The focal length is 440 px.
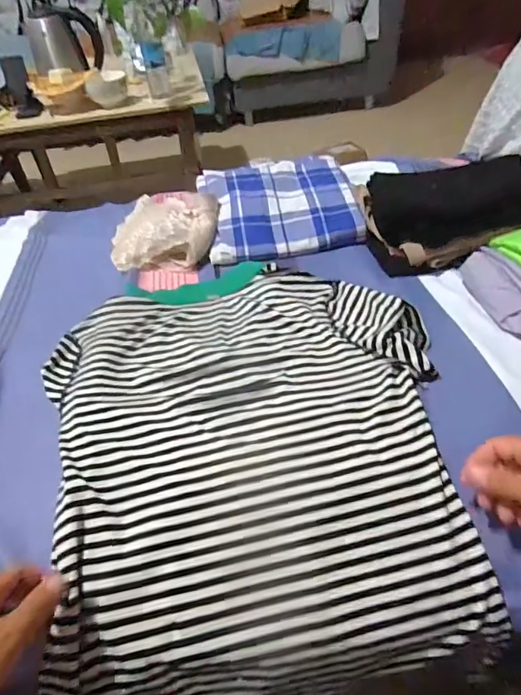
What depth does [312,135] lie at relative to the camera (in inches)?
92.70

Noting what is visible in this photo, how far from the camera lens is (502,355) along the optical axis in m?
0.548

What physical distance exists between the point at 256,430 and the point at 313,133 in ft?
7.364

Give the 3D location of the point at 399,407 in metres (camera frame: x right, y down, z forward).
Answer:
(0.155, 0.067, 0.491)

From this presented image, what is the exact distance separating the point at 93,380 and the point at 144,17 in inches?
46.68

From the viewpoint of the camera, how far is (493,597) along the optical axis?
40.1 centimetres

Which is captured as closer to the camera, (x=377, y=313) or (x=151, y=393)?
(x=151, y=393)

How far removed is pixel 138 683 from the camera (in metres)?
0.398

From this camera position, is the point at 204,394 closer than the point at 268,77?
Yes

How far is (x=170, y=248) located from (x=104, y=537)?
46.6cm

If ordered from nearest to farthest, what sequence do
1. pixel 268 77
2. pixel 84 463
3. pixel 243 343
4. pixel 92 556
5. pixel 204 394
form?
1. pixel 92 556
2. pixel 84 463
3. pixel 204 394
4. pixel 243 343
5. pixel 268 77

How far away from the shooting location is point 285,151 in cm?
251.1

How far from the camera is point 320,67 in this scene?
8.208 feet

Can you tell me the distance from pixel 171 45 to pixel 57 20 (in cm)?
48.4

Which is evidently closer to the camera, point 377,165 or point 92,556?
point 92,556

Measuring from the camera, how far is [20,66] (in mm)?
1296

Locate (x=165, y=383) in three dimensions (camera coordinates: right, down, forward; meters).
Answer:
(-0.119, 0.046, 0.553)

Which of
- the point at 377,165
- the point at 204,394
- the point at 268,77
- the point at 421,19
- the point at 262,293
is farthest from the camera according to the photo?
the point at 268,77

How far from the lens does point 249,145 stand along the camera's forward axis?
261.1 cm

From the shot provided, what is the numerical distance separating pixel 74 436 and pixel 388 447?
34.3cm

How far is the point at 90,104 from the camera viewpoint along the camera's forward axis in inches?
51.55

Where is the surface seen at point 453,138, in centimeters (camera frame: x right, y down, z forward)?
(83.6, -90.8, 191.6)

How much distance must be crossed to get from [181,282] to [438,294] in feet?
1.325
